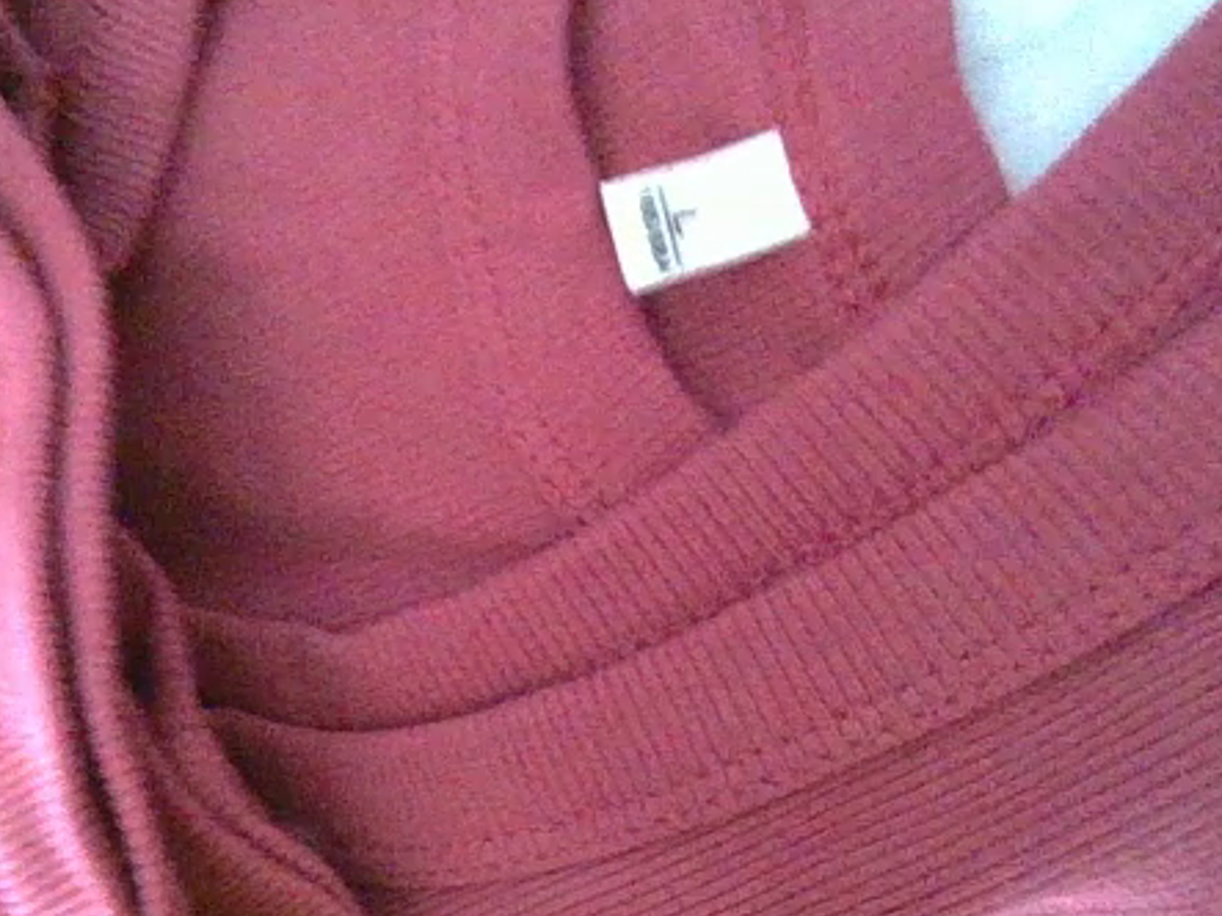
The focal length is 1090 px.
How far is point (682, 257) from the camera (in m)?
0.114
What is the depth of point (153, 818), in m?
0.116
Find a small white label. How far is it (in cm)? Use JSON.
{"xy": [704, 224], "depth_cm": 11.3}
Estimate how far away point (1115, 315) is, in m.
0.101
